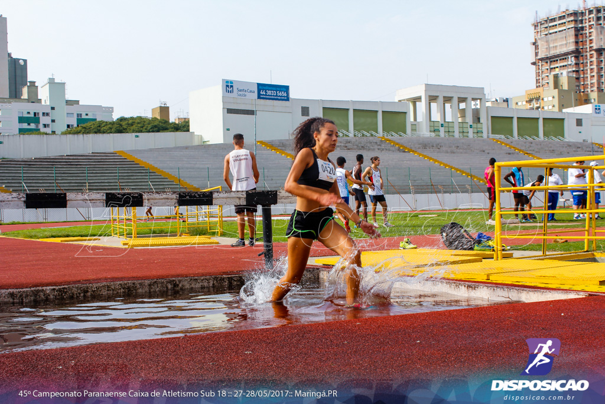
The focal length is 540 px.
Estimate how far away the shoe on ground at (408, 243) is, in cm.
855.1
